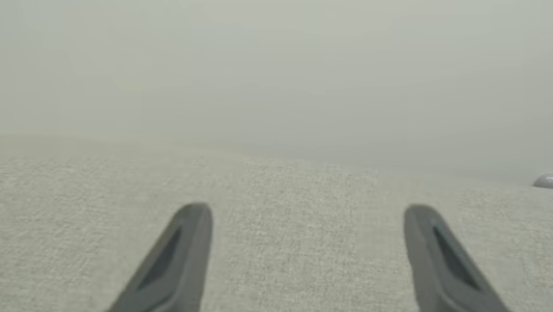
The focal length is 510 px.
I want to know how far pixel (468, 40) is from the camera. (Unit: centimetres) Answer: Estimated at 60.4 centimetres.
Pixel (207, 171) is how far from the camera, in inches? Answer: 14.9 inches or so.
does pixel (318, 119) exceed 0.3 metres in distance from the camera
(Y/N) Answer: Y
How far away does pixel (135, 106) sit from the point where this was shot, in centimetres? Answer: About 74.6 centimetres.
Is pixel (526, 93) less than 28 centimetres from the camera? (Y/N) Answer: N
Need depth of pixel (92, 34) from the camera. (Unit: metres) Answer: Close to 0.710 metres.
